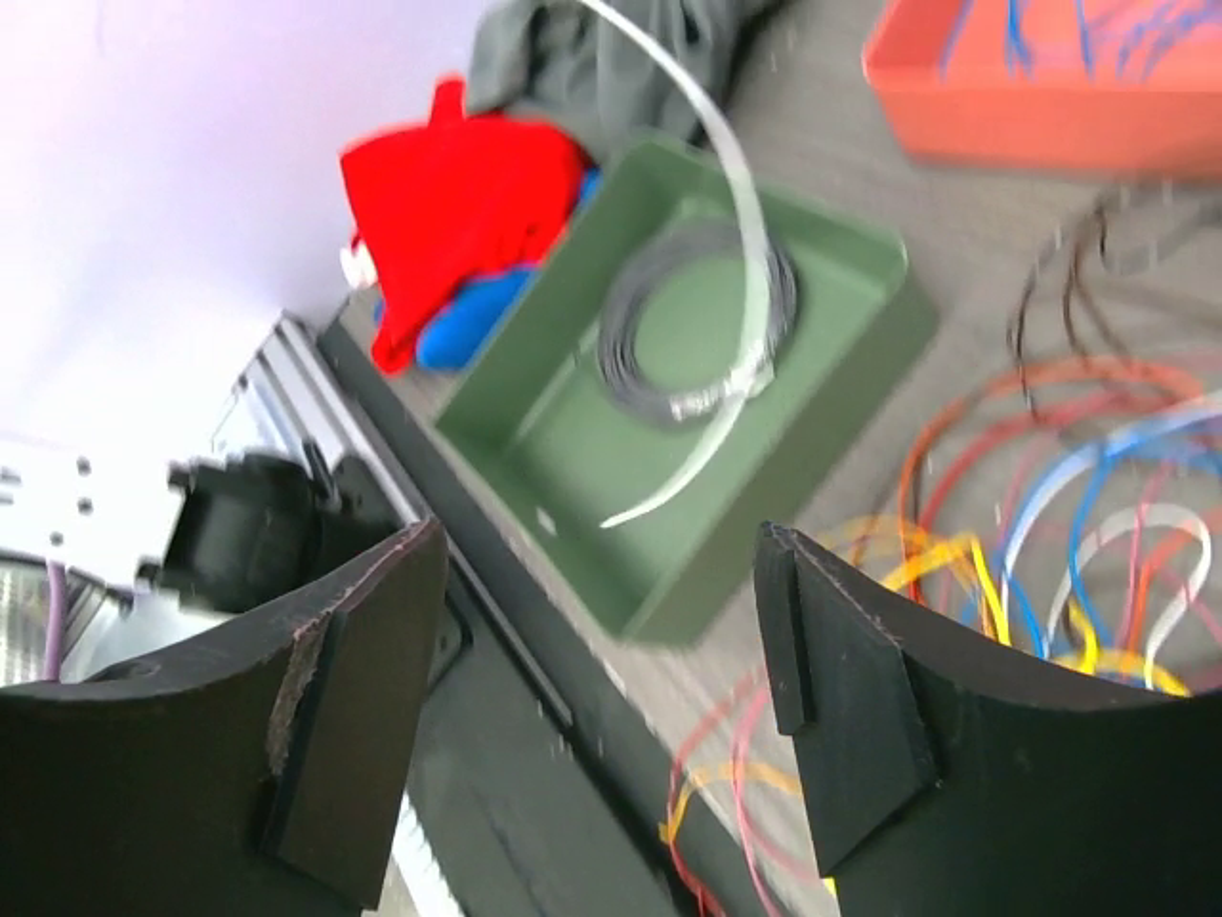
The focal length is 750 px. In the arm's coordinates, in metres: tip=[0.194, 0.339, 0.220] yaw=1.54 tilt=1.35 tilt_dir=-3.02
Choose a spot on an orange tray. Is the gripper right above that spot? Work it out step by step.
Orange tray: pixel (1131, 113)
Spot straight below the gripper: (887, 675)
Gap right in the picture ≈ 0.129 m
Gap up in the picture ≈ 0.180 m
Picture right, in the arm's axes = (cos(yaw), sin(yaw)) = (cos(1.54), sin(1.54)) = (0.031, 1.000)
Picture up, in the arm's axes = (-sin(yaw), cos(yaw)) = (-1.000, 0.031)
Move = gap right · picture right + gap up · picture up = 0.129 · (0.031, 1.000) + 0.180 · (-1.000, 0.031) = (-0.176, 0.135) m
Goal = tip + move = (0.194, 0.339) + (-0.176, 0.135) = (0.018, 0.474) m
Length of the move = √((-0.176)² + 0.135²) = 0.222 m
Lined up (within 0.02 m)? 0.222 ≥ 0.02, so no
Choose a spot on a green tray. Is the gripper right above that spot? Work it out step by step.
Green tray: pixel (531, 421)
Spot straight below the gripper: (887, 675)
Gap right in the picture ≈ -0.188 m
Gap up in the picture ≈ 0.164 m
Picture right, in the arm's axes = (cos(yaw), sin(yaw)) = (cos(1.54), sin(1.54)) = (0.031, 1.000)
Picture up, in the arm's axes = (-sin(yaw), cos(yaw)) = (-1.000, 0.031)
Move = gap right · picture right + gap up · picture up = -0.188 · (0.031, 1.000) + 0.164 · (-1.000, 0.031) = (-0.170, -0.183) m
Goal = tip + move = (0.194, 0.339) + (-0.170, -0.183) = (0.024, 0.156) m
Length of the move = √((-0.170)² + (-0.183)²) = 0.250 m
Lined up (within 0.02 m)? 0.250 ≥ 0.02, so no
